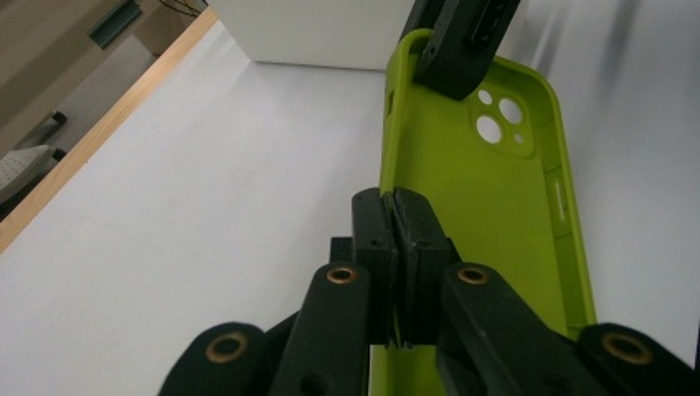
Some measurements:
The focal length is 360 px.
[INFO] 3D dist the spot at [299, 271] to the spot at [273, 144] (cm): 12.2
[INFO] the spot at [299, 271] camera distance (cm): 23.2
[INFO] nearest to cam (the spot at [273, 144]|the spot at [479, 139]): spot at [479, 139]
[INFO] the spot at [89, 84] to the spot at [116, 324] straight line (cm): 223.2
[INFO] estimated depth of the spot at [350, 75] (cm): 31.9
